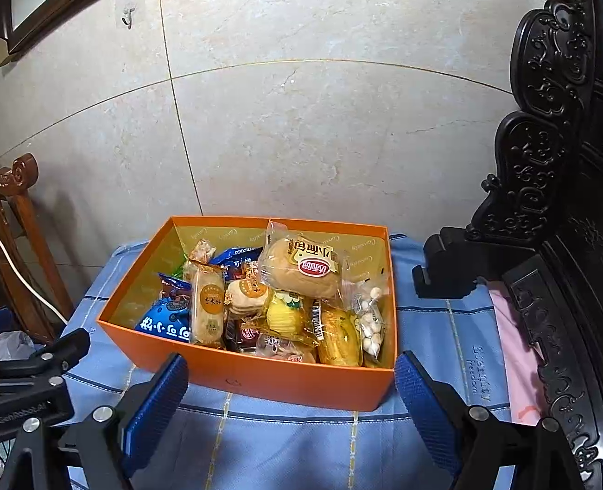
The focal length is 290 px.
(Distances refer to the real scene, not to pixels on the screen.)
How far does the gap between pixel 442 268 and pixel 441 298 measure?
0.07 m

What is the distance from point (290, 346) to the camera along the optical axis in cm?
29.3

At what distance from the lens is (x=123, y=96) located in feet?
1.17

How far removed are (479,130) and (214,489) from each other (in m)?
0.58

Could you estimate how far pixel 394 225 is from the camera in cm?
46.6

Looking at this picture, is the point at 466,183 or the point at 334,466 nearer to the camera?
the point at 334,466

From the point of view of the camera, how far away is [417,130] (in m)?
0.36

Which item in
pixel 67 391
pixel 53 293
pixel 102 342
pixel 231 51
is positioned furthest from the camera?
pixel 53 293

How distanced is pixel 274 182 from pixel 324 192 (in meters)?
0.08

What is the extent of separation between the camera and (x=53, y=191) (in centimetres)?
48.1

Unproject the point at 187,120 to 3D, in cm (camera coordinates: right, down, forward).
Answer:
(-17.0, -19.5, 38.6)

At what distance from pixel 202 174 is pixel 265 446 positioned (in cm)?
40.9

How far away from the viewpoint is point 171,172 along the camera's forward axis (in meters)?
0.45

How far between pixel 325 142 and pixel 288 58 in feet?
0.44

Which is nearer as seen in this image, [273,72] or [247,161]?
[273,72]

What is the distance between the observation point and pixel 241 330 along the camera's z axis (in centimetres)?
31.7

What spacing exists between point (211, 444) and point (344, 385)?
0.588ft

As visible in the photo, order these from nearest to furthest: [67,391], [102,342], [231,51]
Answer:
[67,391] < [231,51] < [102,342]

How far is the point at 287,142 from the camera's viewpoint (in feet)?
1.31

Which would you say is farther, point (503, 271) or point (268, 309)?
point (503, 271)

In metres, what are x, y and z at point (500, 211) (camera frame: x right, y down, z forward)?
(0.272, -0.053, 0.323)

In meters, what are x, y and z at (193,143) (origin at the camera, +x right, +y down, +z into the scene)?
(-0.168, -0.163, 0.411)

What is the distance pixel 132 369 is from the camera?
1.105 ft
